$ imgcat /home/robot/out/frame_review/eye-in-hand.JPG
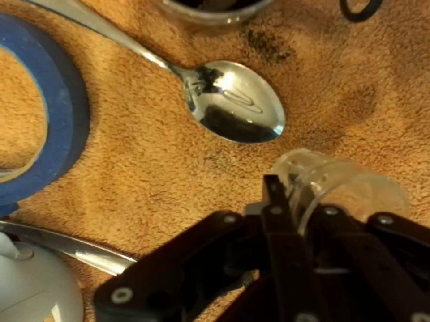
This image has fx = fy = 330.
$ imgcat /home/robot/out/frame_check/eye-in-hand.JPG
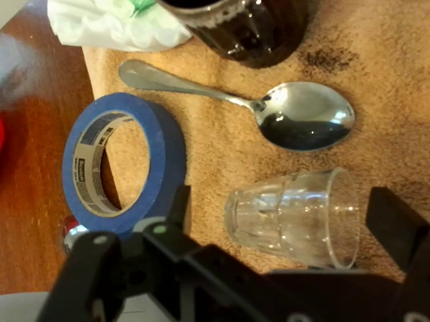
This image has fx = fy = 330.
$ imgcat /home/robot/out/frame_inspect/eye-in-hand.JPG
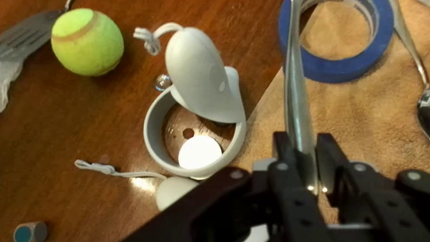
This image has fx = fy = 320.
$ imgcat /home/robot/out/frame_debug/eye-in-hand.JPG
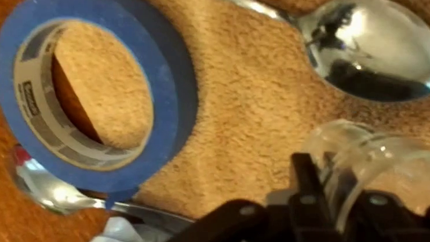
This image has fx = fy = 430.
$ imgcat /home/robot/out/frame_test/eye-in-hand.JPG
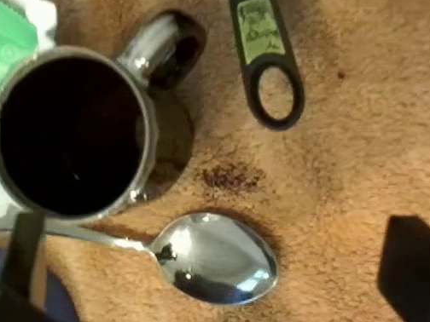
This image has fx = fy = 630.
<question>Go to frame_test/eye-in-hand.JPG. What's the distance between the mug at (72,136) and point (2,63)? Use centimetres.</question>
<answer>6.9</answer>
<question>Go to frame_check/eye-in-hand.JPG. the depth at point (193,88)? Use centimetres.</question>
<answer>24.5</answer>
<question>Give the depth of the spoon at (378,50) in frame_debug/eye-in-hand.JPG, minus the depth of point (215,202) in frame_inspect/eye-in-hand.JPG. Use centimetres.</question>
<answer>7.6</answer>
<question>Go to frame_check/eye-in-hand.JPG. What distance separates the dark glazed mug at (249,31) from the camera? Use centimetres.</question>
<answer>17.3</answer>
